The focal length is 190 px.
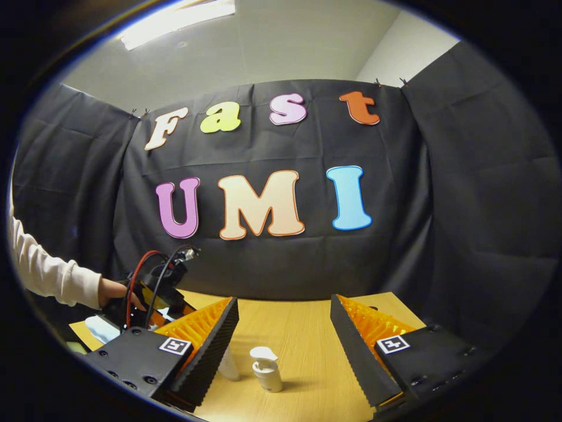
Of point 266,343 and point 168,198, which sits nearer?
point 266,343

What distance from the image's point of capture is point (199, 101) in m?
0.961

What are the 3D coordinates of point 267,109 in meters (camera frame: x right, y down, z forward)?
(-0.079, -0.623, 0.881)

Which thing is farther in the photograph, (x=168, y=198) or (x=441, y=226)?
(x=168, y=198)

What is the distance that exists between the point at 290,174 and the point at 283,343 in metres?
0.741

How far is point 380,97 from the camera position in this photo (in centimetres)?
79.5

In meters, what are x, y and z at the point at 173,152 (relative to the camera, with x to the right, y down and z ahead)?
(-0.602, -0.376, 0.877)

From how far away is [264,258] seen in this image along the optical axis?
765 millimetres

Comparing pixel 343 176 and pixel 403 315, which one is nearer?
pixel 403 315

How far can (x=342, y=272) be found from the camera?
722 mm

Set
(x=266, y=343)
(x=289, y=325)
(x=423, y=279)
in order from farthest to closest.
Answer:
1. (x=423, y=279)
2. (x=289, y=325)
3. (x=266, y=343)

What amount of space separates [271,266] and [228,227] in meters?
0.262

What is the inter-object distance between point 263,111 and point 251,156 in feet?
1.076

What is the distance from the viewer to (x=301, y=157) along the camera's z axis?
817 mm

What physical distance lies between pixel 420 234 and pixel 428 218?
99 mm

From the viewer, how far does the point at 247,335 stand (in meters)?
0.488

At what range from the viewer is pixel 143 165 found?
34.71 inches

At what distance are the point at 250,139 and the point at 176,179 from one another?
17.16 inches

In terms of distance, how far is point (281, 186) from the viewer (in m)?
0.799

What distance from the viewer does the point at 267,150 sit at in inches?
33.08

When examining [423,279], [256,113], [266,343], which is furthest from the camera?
[256,113]

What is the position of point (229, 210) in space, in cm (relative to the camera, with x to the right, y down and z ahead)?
(-22.3, -0.5, 79.6)

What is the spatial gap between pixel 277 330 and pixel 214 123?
1.131 meters
